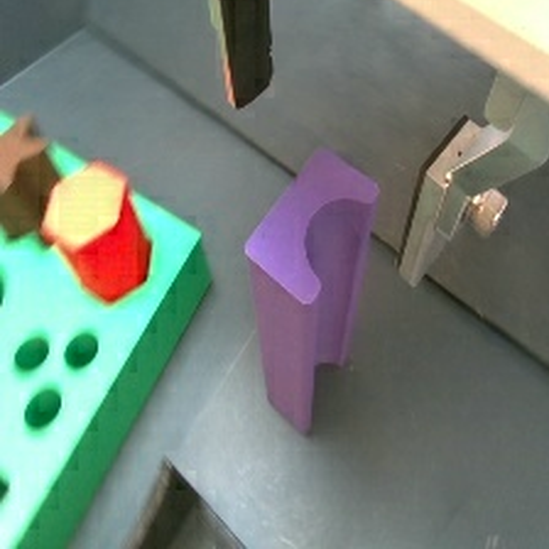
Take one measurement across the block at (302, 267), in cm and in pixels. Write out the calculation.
True span ≈ 14.6 cm
Opposite edges: (276, 408), (325, 150)
Apparent span = √((325 − 276)² + (408 − 150)²) = 263 px
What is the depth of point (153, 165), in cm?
38.5
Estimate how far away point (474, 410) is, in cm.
28.2
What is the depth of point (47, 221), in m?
0.228
